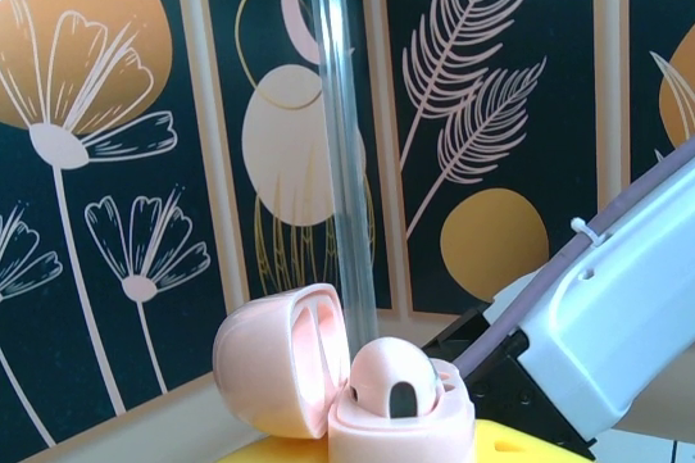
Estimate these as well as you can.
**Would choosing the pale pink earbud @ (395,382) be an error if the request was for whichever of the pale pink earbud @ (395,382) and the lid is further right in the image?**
no

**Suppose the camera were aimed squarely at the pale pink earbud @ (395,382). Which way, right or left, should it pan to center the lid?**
left

